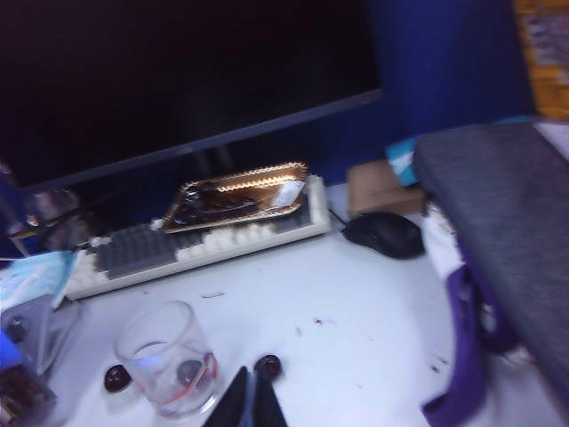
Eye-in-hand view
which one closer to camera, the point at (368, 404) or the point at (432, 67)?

point at (368, 404)

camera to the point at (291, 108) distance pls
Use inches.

23.3

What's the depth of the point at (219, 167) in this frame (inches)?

29.8

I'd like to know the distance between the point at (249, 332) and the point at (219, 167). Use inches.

14.5

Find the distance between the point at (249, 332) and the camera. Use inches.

18.8

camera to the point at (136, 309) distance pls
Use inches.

23.5

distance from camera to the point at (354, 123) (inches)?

29.0

